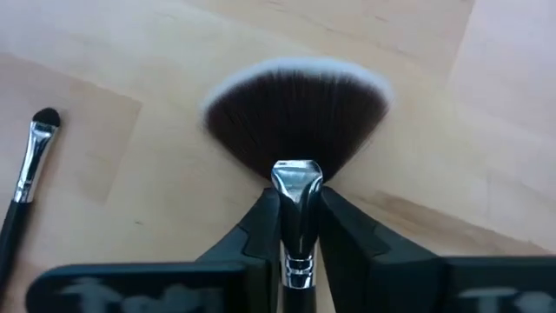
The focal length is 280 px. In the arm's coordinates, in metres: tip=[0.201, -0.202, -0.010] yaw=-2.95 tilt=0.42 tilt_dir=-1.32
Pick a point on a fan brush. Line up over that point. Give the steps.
Fan brush: pixel (295, 113)
Spot straight below the gripper: (303, 202)
Error right in the picture ≈ -0.003 m
Error up in the picture ≈ 0.033 m
Picture right, in the arm's axes = (cos(yaw), sin(yaw)) = (cos(-2.95), sin(-2.95)) = (-0.982, -0.190)
Picture up, in the arm's axes = (-sin(yaw), cos(yaw)) = (0.190, -0.982)
Move = error right * picture right + error up * picture up = -0.003 * (-0.982, -0.190) + 0.033 * (0.190, -0.982) = (0.009, -0.032) m
New position = tip + move = (0.201, -0.202) + (0.009, -0.032) = (0.210, -0.234) m
Distance to move = sqrt(0.009^2 + (-0.032)^2) = 0.033 m
Already lined up (within 0.02 m)? 0.033 >= 0.02, so no
